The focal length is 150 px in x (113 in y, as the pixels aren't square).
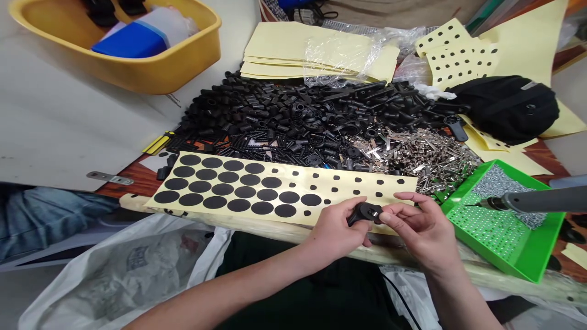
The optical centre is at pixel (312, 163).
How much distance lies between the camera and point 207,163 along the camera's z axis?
29.1 centimetres

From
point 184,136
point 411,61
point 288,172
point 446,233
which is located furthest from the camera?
point 411,61

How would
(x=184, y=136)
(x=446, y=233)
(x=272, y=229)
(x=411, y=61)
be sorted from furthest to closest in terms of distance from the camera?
1. (x=411, y=61)
2. (x=184, y=136)
3. (x=272, y=229)
4. (x=446, y=233)

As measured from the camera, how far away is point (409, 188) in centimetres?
27.7

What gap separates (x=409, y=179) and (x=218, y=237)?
1.635ft

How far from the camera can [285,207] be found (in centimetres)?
27.0

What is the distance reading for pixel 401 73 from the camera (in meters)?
0.46

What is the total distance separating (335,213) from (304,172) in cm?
12.8

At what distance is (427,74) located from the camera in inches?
17.49

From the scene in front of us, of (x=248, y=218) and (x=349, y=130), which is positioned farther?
(x=349, y=130)

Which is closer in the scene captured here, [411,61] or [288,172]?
[288,172]

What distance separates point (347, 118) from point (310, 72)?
0.755 ft

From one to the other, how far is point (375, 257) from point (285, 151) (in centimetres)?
29.5

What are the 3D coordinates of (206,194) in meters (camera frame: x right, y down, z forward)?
(-0.196, 0.077, 0.269)

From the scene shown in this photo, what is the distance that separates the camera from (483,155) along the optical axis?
38.9 centimetres

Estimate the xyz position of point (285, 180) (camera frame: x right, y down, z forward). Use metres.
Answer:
(-0.055, 0.044, 0.293)

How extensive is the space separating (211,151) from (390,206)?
37.0cm

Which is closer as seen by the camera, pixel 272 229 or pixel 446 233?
pixel 446 233

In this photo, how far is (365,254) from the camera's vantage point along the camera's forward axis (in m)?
0.23

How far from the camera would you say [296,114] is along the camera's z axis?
361 mm

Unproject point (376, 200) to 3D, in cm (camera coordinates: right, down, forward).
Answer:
(12.1, 9.3, 27.5)

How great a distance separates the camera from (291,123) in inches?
13.75

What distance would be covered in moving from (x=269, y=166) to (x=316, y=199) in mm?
131
